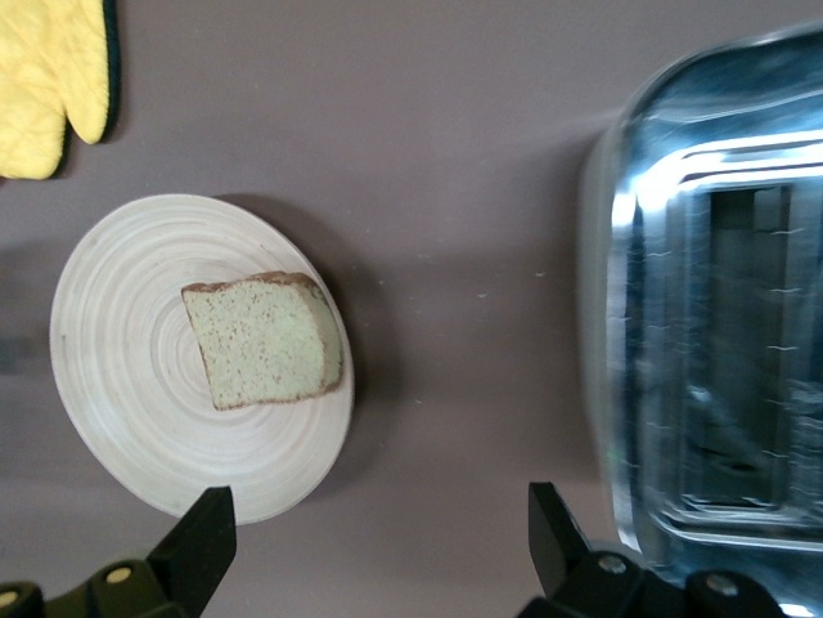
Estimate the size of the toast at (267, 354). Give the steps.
True span ≈ 11.8 cm
Edge pixels: (254, 274), (275, 403)
Span in the image = √((275 - 254)² + (403 - 274)²) = 131 px
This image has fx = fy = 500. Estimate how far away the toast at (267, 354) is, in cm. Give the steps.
Depth = focal length × true span / span in the image = 500 × 11.8 / 131 = 45.0 cm
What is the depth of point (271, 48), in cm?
40.6
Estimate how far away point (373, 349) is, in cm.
43.7
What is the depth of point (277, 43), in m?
0.40
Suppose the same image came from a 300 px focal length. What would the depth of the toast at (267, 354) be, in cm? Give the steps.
Depth = focal length × true span / span in the image = 300 × 11.8 / 131 = 27.0 cm
